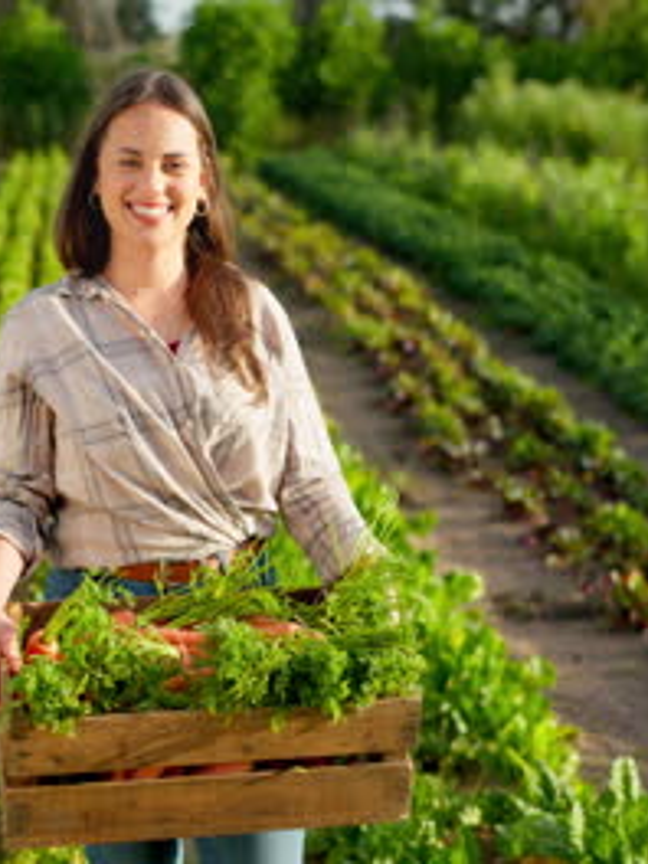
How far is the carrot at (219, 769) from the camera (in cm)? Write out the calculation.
Edges: (193, 771), (252, 768)
Physical size ≈ 7.5 cm
Size in the image = sqrt((252 - 193)^2 + (771 - 768)^2) = 59 px
Focal length ≈ 1460 px
Distance = focal length * physical size / size in the image = 1460 * 7.5 / 59 = 185.6 cm
